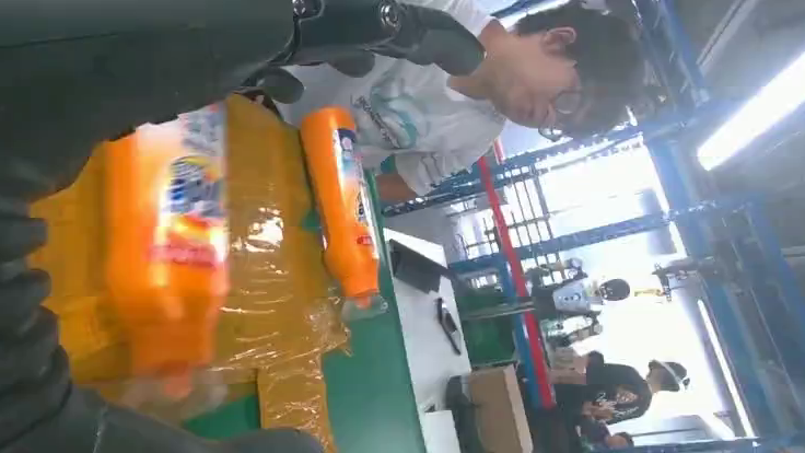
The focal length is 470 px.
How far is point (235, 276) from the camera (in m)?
0.451
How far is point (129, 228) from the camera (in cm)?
32.5
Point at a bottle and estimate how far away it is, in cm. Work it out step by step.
Position in the image: (328, 126)
Edges: (325, 109), (364, 316)
Size in the image = √((364 − 325)² + (316 − 109)²) = 211 px
True size ≈ 27.6 cm
Distance from the camera = focal length × true size ÷ size in the image = 470 × 27.6 ÷ 211 = 61.5 cm
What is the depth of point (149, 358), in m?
0.324
